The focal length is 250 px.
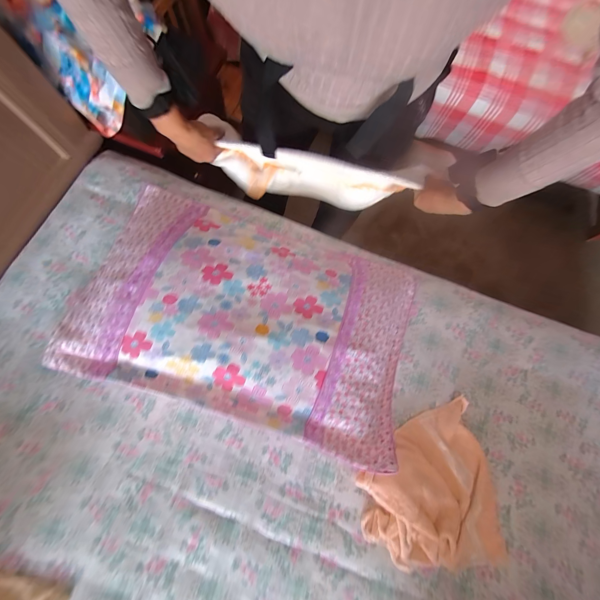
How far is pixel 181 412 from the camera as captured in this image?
0.532 m

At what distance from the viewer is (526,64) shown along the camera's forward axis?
3.014 feet

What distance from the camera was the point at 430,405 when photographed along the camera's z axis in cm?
57.3

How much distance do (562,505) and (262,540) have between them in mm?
612

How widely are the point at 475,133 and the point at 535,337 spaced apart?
898mm

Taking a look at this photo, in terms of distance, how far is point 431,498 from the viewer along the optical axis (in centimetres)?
48.3

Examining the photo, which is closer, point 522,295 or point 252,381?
point 252,381

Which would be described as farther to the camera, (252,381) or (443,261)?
(443,261)

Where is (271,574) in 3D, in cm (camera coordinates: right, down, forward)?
(-5.2, 50.0, 46.2)

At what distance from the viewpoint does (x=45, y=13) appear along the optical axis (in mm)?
513

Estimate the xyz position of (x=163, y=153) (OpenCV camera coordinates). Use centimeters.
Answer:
(-35.5, -38.0, 66.0)

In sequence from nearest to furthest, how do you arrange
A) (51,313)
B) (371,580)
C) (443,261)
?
(371,580) < (51,313) < (443,261)

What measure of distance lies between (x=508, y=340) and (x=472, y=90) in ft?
3.201

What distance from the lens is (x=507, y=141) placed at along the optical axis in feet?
3.327

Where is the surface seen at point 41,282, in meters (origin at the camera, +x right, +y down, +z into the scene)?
(-0.563, -0.039, 0.553)

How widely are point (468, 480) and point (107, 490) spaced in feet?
2.322

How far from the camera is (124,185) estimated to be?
635 mm

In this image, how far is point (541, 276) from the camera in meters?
1.422

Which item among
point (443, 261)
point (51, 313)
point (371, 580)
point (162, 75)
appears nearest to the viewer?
point (162, 75)

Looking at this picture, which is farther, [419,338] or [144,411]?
[419,338]

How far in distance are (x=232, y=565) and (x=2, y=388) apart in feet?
1.846

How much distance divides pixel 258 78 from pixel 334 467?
0.779 m

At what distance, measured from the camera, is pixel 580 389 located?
599 mm
